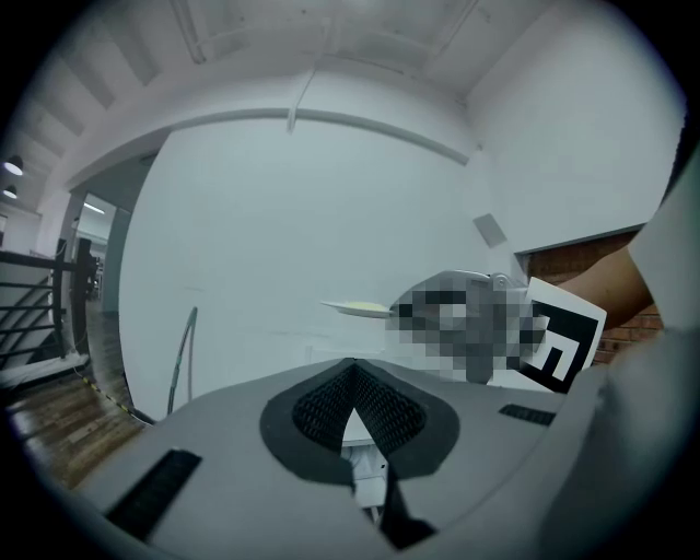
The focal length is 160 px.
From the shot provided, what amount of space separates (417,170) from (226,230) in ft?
3.52

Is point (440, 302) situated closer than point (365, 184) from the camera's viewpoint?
Yes

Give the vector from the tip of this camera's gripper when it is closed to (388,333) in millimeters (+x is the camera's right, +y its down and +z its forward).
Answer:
(170, 202, 639)

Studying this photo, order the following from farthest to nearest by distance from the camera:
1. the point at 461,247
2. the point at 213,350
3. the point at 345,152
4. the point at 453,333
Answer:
the point at 461,247 → the point at 345,152 → the point at 213,350 → the point at 453,333

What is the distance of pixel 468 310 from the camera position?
0.462 feet

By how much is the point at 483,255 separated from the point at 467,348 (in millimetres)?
1108

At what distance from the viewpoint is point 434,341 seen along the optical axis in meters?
0.16

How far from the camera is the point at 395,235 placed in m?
0.78

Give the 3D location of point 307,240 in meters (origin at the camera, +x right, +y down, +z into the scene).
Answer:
(-0.191, -0.174, 0.704)

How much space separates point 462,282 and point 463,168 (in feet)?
4.36

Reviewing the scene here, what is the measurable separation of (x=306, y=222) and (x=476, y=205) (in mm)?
1104

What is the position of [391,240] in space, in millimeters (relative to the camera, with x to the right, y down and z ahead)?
(194, -192, 777)

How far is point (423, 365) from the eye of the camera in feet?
2.54

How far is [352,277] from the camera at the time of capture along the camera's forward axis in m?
0.73

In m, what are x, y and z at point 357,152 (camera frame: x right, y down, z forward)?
(0.032, -0.695, 0.771)

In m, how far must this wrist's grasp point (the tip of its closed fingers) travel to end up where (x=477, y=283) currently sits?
0.13

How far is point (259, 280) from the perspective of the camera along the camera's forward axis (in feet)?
2.16

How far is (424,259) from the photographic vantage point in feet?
2.65

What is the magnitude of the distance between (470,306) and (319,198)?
29.88 inches

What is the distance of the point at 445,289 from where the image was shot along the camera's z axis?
0.16m

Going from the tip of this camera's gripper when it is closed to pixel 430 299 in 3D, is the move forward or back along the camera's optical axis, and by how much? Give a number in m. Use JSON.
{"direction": "forward", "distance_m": 0.059}

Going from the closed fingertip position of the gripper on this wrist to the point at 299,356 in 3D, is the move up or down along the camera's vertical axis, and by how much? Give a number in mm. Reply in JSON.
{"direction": "down", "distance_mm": 284}

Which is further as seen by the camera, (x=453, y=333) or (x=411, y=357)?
(x=411, y=357)

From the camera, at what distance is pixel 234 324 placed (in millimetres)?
625

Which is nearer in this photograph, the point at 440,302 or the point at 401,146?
the point at 440,302

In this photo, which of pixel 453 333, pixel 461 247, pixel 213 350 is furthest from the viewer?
pixel 461 247

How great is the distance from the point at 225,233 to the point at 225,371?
641 mm
